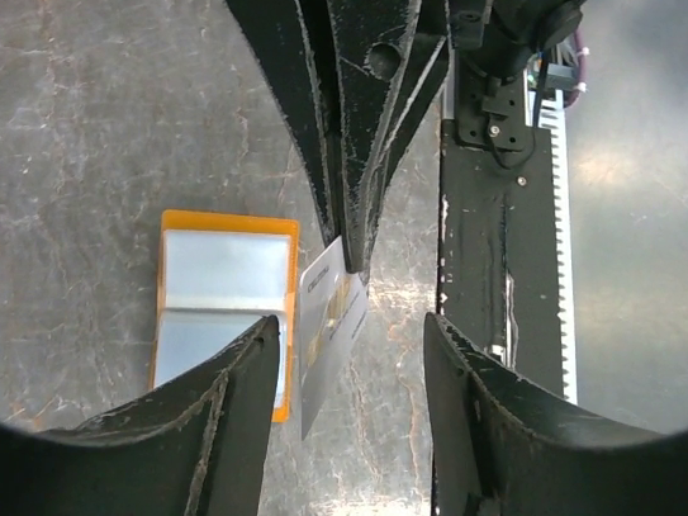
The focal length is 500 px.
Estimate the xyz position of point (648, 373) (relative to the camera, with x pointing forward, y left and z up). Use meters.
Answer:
(0.446, -0.280, -0.106)

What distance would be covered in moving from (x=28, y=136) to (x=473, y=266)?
1.265ft

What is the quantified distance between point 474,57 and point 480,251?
0.18 m

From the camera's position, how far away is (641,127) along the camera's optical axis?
51.4 cm

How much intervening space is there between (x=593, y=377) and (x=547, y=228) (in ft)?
0.46

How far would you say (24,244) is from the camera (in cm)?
38.1

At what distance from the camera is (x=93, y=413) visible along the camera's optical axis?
14.23 inches

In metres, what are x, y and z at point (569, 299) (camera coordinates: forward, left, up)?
(0.449, -0.207, -0.038)

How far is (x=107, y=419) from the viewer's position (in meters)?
0.07

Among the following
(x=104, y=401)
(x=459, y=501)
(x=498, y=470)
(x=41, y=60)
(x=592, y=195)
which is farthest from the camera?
(x=592, y=195)

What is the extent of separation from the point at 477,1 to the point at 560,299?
1.204ft

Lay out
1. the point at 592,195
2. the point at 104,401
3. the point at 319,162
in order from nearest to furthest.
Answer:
1. the point at 319,162
2. the point at 104,401
3. the point at 592,195

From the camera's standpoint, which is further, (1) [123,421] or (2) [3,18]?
(2) [3,18]

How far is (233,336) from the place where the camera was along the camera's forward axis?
0.38 m

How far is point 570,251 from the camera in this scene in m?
0.46

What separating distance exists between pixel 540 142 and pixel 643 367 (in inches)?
9.14

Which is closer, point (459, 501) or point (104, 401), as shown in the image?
point (459, 501)

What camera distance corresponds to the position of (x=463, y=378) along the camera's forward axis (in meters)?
0.09

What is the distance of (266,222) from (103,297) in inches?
5.39

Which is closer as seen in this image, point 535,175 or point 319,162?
point 319,162

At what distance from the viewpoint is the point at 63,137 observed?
1.333 ft

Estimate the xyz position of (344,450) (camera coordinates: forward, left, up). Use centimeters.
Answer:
(38.6, 0.0, -15.0)

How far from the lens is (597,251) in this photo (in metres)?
0.47
